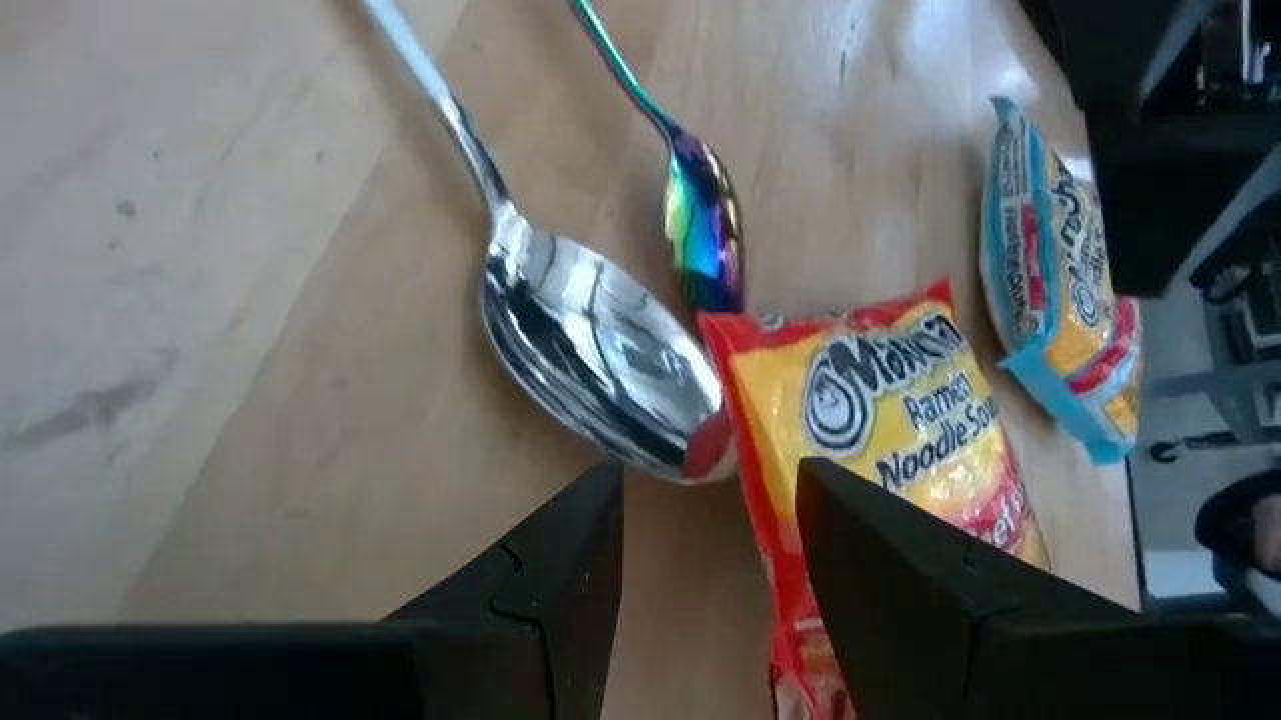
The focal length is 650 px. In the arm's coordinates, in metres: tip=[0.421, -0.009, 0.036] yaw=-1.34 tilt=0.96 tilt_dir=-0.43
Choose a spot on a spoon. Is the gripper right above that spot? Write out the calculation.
Spoon: pixel (597, 351)
Going straight down, the gripper lands at: (705, 479)
Offset right in the image ~ -0.014 m
Offset up in the image ~ 0.023 m
Image right, in the arm's axes = (cos(yaw), sin(yaw)) = (cos(-1.34), sin(-1.34)) = (0.229, -0.973)
Image up, in the arm's axes = (-sin(yaw), cos(yaw)) = (0.973, 0.229)
Move = offset right * image right + offset up * image up = -0.014 * (0.229, -0.973) + 0.023 * (0.973, 0.229) = (0.019, 0.019) m
Target = tip + move = (0.421, -0.009) + (0.019, 0.019) = (0.440, 0.010) m
Length of the move = sqrt(0.019**2 + 0.019**2) = 0.027 m
Lined up (within 0.02 m)? 0.027 >= 0.02, so no
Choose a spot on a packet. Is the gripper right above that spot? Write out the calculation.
Packet: pixel (1069, 331)
Going straight down, the gripper lands at: (705, 479)
Offset right in the image ~ 0.197 m
Offset up in the image ~ 0.079 m
Image right, in the arm's axes = (cos(yaw), sin(yaw)) = (cos(-1.34), sin(-1.34)) = (0.229, -0.973)
Image up, in the arm's axes = (-sin(yaw), cos(yaw)) = (0.973, 0.229)
Move = offset right * image right + offset up * image up = 0.197 * (0.229, -0.973) + 0.079 * (0.973, 0.229) = (0.122, -0.174) m
Target = tip + move = (0.421, -0.009) + (0.122, -0.174) = (0.543, -0.183) m
Length of the move = sqrt(0.122**2 + (-0.174)**2) = 0.213 m
Lined up (within 0.02 m)? 0.213 >= 0.02, so no
